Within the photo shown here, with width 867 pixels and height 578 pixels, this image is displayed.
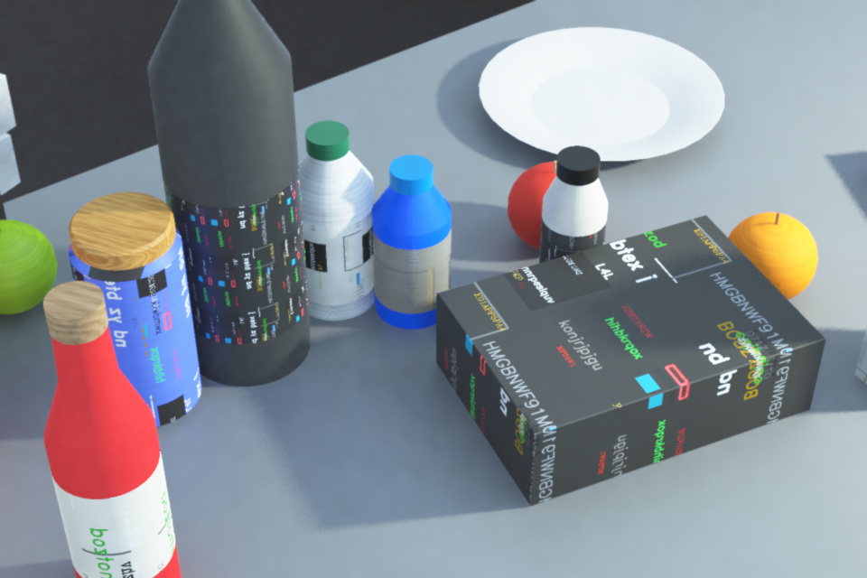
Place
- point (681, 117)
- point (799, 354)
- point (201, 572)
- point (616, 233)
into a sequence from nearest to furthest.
point (201, 572), point (799, 354), point (616, 233), point (681, 117)

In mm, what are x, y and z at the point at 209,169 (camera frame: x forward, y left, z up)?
(924, 138, 73)

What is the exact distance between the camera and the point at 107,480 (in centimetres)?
80.2

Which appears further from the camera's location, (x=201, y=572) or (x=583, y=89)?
(x=583, y=89)

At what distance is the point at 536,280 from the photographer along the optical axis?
1028 millimetres

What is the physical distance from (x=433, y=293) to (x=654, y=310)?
0.534 ft

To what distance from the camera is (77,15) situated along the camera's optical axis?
2824mm

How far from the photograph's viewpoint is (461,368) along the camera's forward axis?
3.324 feet

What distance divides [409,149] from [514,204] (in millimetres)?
162

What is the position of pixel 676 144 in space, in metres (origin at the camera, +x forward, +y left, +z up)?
(1.238, -0.200, 0.119)

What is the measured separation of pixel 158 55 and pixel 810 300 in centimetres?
51.3

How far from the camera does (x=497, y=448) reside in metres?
0.99

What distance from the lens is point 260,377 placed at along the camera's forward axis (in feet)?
3.41

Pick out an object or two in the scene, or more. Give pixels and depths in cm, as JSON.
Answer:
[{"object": "box", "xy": [624, 356], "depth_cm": 97.0}]

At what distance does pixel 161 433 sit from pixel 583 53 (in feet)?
1.86

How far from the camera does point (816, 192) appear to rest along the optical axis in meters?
1.22

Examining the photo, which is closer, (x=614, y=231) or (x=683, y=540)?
(x=683, y=540)

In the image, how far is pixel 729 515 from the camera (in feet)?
3.13
